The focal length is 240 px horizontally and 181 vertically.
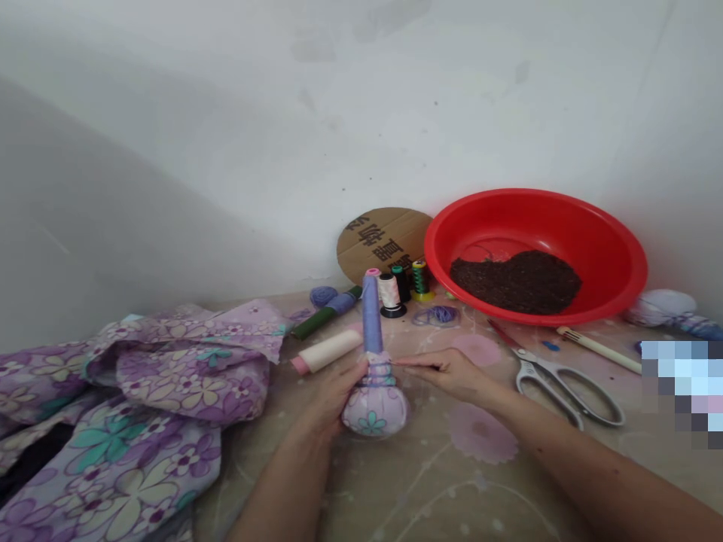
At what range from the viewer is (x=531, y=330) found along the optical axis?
1.362 feet

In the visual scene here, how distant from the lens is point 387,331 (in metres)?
0.49

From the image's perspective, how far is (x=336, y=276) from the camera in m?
0.69

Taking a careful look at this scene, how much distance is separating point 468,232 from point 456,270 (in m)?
0.12

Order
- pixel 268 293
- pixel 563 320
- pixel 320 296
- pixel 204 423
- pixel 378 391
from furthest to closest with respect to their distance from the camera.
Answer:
1. pixel 268 293
2. pixel 320 296
3. pixel 563 320
4. pixel 204 423
5. pixel 378 391

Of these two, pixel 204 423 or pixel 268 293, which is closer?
pixel 204 423

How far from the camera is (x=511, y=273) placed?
1.709 feet

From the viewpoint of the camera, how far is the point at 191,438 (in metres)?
0.30

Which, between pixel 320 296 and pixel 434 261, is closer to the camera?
pixel 434 261

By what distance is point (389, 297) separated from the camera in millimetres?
507

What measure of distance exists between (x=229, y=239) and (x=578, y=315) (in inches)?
30.51

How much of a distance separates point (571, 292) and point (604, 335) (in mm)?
124

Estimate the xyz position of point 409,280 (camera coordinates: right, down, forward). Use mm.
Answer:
(119, 31, 570)

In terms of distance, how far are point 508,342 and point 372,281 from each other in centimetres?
27.9

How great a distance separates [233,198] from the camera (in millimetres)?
601

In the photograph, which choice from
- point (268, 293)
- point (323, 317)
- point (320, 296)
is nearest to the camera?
point (323, 317)

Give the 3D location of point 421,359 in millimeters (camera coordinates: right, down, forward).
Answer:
(76, 148, 293)

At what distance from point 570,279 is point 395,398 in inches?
19.70

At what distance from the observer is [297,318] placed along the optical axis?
1.919ft

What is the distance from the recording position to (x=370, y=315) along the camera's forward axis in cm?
36.7

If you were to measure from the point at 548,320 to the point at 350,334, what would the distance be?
1.127ft

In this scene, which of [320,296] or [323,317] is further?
[320,296]

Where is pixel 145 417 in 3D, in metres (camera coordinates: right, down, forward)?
(-0.258, 0.233, 0.310)
